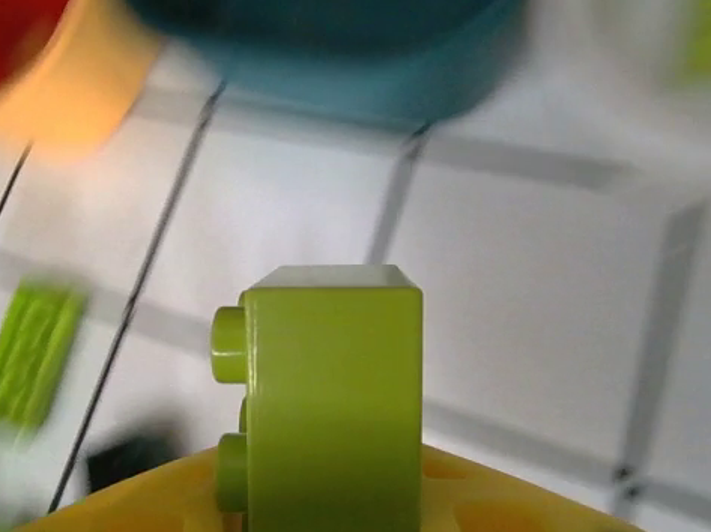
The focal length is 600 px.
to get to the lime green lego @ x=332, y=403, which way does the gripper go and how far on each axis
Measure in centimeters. right 0.1, up 2.8, back 1.6
